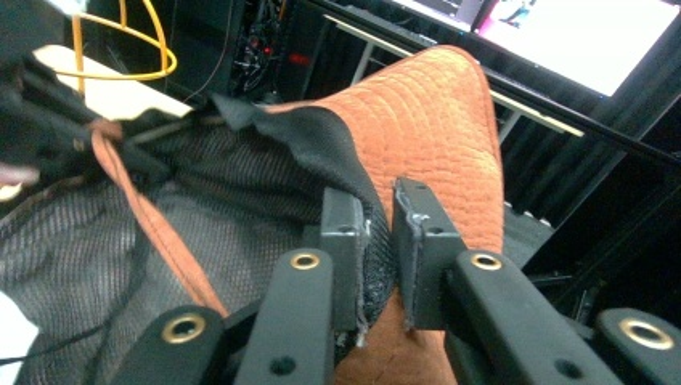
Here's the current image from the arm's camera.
<question>Quick one: the spot at pixel [228, 24] or the spot at pixel [509, 202], which is farther out from the camera?</question>
<answer>The spot at pixel [509, 202]</answer>
<question>Which has more distance from the camera: the spot at pixel [93, 101] or the spot at pixel [566, 58]?</question>
<answer>The spot at pixel [566, 58]</answer>
<question>Depth reading at the spot at pixel [606, 47]?</question>
<answer>1.35 metres</answer>
<question>The spot at pixel [550, 77] is how far from the camera?</question>
<answer>1.54 metres</answer>
<question>Range to the spot at pixel [636, 31]?</question>
<answer>1.30 metres</answer>
<question>Distance between the spot at pixel [636, 31] and the spot at pixel [606, 47] please</question>
<answer>0.10 metres</answer>
